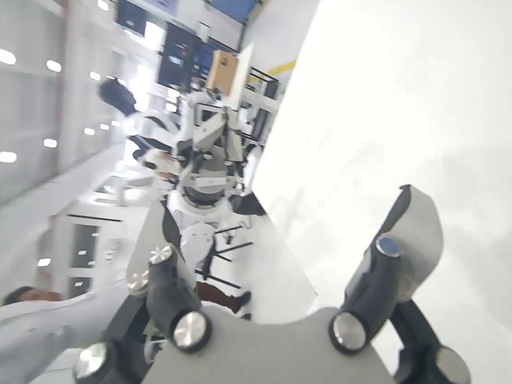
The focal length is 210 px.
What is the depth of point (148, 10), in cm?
403.6
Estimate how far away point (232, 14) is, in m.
4.49
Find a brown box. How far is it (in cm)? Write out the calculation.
Location: (223, 67)
Edges: (217, 89), (226, 53)
Size in the image = sqrt((226 - 217)^2 + (89 - 53)^2) = 37 px
Physical size: about 29.3 cm
Distance from the camera = focal length * physical size / size in the image = 210 * 29.3 / 37 = 166.3 cm
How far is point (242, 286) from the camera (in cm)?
240.3
